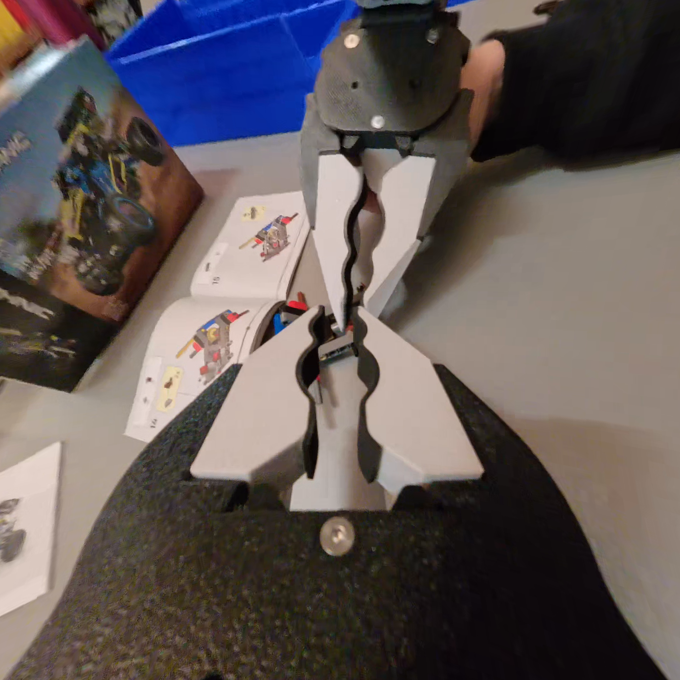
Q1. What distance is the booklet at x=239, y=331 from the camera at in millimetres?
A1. approximately 212 millimetres

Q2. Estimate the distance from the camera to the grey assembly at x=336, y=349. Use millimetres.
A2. approximately 193 millimetres

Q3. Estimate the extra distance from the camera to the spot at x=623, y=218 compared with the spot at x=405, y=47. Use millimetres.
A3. approximately 56 millimetres

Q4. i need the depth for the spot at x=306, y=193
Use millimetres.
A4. approximately 167 millimetres

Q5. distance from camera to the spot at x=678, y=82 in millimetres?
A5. approximately 171 millimetres

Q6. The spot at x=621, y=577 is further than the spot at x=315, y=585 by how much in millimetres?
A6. approximately 78 millimetres

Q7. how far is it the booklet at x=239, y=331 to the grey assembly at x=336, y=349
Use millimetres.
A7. approximately 76 millimetres

